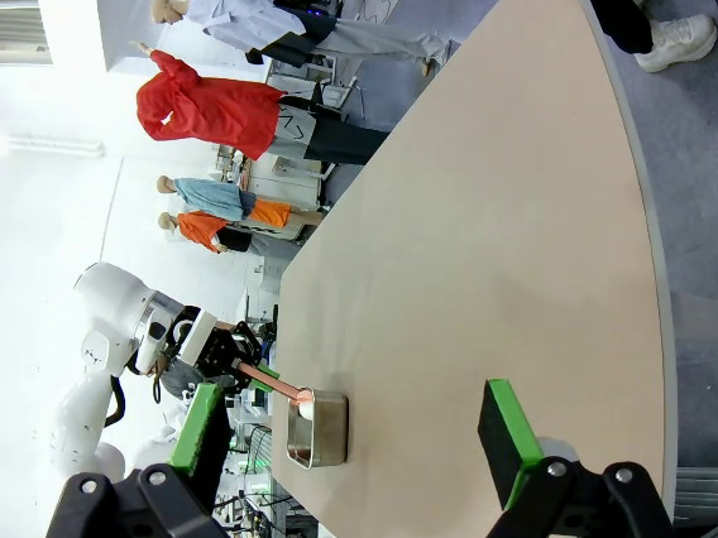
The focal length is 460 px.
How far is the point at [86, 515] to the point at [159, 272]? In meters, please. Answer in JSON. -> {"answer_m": 5.21}
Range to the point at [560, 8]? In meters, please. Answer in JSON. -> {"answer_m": 0.31}
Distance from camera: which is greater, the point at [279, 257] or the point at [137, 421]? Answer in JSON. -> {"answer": "point at [279, 257]"}
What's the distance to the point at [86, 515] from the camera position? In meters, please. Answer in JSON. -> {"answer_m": 0.07}
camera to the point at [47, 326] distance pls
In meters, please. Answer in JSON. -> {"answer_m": 4.11}
